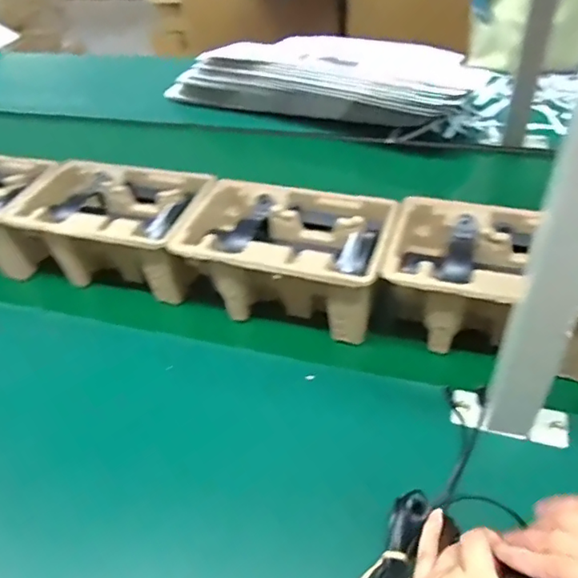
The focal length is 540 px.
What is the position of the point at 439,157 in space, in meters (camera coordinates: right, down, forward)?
(0.253, -0.222, 0.921)

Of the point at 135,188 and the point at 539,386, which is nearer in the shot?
the point at 539,386

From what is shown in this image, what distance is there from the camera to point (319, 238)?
624mm

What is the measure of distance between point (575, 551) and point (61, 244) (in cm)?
59.7

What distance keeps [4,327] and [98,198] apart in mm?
210

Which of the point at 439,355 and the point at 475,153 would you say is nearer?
the point at 439,355

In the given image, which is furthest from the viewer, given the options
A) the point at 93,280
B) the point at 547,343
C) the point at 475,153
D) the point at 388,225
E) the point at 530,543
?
the point at 475,153

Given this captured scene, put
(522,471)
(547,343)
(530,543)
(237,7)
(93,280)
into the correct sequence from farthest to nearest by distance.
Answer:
(237,7) > (93,280) > (522,471) > (547,343) > (530,543)

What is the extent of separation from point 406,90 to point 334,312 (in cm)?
47.8

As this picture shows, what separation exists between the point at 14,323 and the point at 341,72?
656 mm

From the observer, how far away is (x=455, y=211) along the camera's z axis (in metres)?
0.600

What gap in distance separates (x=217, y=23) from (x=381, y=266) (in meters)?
1.576

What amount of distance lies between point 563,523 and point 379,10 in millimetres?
1547

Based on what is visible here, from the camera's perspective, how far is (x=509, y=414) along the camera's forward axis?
486 millimetres

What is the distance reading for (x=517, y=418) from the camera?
0.484 m

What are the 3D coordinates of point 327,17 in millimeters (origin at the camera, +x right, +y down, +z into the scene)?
(121, -846, 1697)

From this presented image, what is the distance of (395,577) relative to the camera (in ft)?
1.351

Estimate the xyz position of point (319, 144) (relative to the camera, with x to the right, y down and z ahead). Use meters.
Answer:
(0.056, -0.269, 1.012)

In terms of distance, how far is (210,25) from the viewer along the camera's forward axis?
5.986 feet

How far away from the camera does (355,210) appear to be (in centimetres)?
62.2

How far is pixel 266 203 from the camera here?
2.131 ft

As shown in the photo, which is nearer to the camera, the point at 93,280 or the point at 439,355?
the point at 439,355

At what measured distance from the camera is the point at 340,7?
1.667 metres
